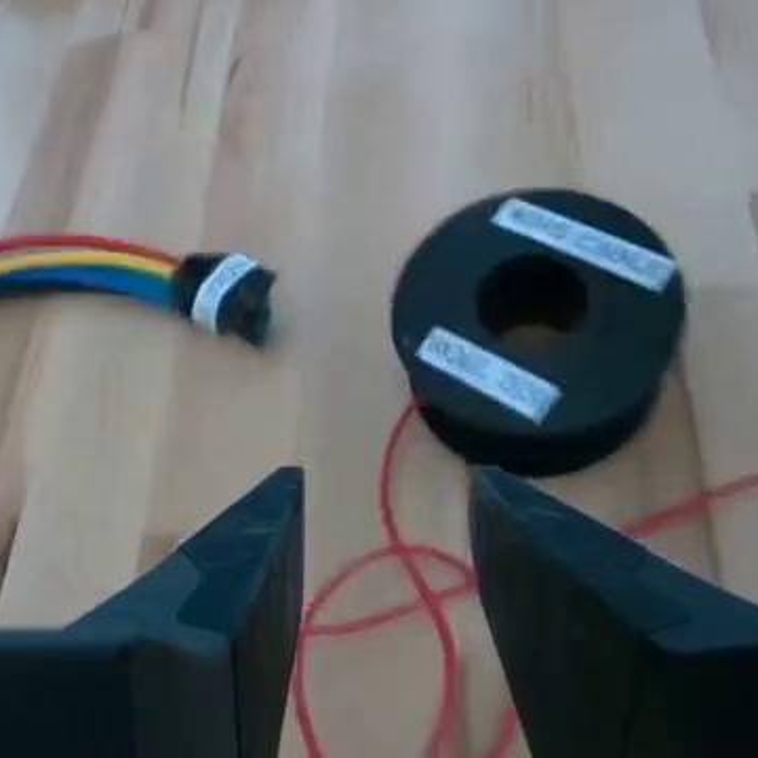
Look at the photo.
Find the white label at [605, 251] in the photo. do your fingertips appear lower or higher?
In the photo, the fingertips appear lower than the white label at [605, 251].
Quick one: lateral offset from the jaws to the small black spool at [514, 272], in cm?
3.5 centimeters right, roughly.
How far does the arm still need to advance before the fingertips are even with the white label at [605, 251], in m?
Approx. 0.068 meters.
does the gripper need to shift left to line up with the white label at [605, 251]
no
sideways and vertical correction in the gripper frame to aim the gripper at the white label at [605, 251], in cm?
Move 5.5 centimeters right and 3.0 centimeters up.
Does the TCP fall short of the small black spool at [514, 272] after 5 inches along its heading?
no
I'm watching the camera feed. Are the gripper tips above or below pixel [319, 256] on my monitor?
The gripper tips appear below pixel [319, 256] in the photo.
